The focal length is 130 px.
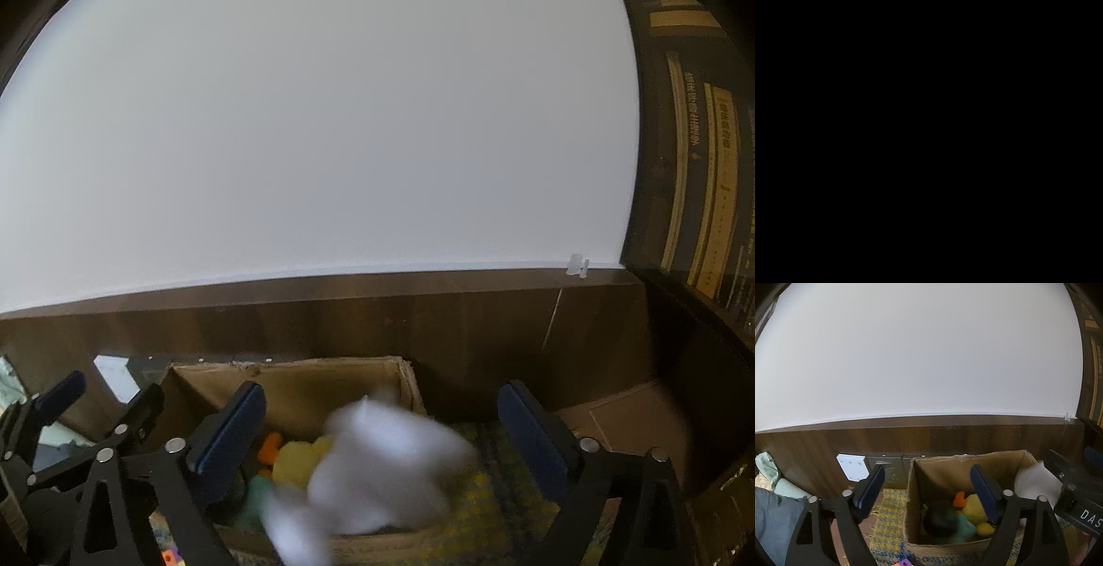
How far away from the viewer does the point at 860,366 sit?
224 mm

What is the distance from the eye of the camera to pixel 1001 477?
0.253 metres

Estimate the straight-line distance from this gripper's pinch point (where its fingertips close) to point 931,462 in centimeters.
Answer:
10.3

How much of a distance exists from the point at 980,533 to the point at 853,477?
0.334m

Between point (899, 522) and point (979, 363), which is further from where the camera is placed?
point (899, 522)

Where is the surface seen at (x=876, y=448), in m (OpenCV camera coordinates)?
(-0.106, 0.037, 0.265)

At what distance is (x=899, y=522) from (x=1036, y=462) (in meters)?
0.318

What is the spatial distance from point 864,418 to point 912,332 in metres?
0.207

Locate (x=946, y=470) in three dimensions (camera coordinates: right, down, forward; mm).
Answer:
(35, 74, 239)

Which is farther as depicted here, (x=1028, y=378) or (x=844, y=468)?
(x=844, y=468)

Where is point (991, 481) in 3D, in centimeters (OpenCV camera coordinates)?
(5.1, 4.0, 9.2)

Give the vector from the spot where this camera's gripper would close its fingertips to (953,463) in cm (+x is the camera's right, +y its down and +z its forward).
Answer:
(4.7, 2.3, 10.0)

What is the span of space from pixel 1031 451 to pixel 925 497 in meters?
0.276

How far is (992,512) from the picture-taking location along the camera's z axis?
0.236 feet

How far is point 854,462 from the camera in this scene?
27.7 centimetres

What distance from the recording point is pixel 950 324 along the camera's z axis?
0.181 meters

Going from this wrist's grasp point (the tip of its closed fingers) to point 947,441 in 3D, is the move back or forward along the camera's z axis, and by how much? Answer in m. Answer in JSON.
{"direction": "forward", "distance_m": 0.114}

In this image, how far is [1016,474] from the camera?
0.811ft

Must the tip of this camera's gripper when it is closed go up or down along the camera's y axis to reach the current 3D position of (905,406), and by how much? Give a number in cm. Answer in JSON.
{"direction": "up", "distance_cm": 8.4}

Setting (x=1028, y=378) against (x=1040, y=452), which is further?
(x=1040, y=452)

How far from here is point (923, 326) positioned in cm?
18.6

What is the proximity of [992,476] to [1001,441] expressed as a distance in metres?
0.079

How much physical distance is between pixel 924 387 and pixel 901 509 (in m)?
0.285

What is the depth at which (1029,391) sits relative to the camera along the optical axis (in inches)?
8.90

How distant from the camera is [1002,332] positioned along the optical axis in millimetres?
175
